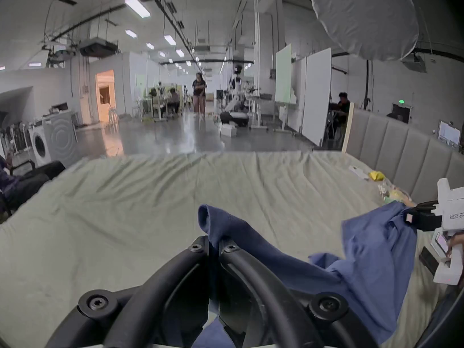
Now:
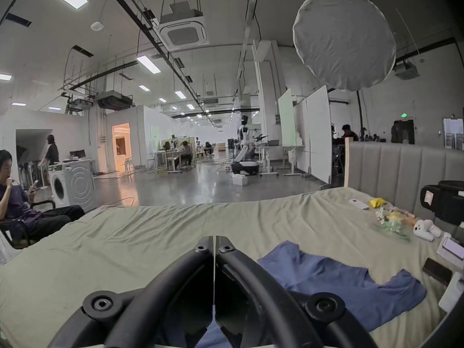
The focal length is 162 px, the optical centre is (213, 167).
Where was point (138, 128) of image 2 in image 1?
[123, 76]
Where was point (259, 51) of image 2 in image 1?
[261, 3]
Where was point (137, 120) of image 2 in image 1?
[122, 67]
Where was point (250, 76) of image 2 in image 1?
[248, 27]
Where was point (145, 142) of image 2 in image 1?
[130, 89]
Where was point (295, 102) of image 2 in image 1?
[294, 60]
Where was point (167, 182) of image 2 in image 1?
[153, 131]
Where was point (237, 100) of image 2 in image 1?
[231, 51]
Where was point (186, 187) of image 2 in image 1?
[171, 135]
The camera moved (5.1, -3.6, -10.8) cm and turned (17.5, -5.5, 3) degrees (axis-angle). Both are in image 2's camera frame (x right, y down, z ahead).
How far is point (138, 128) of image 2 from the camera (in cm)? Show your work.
In image 1: (123, 76)
Lens distortion: too large to triangulate
Depth ≈ 639.8 cm
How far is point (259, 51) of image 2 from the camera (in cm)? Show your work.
In image 1: (261, 3)
Lens distortion: too large to triangulate
Depth ≈ 365.8 cm
